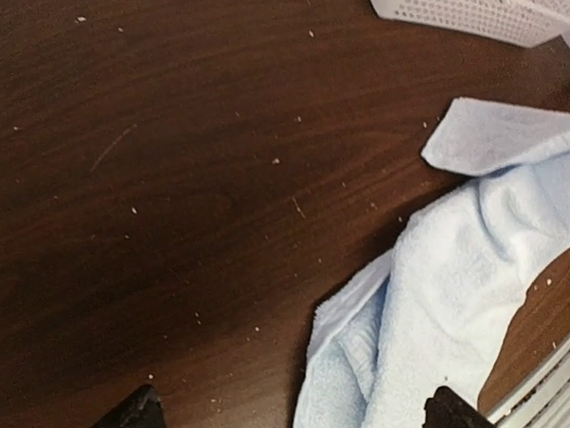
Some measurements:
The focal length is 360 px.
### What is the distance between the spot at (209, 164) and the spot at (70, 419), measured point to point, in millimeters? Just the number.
232

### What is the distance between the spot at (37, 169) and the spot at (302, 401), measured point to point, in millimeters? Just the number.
285

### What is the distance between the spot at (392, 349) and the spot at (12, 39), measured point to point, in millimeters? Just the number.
481

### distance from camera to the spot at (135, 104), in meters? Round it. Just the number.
0.30

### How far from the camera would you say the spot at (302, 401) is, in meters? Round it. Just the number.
0.24

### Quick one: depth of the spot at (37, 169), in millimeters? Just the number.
264

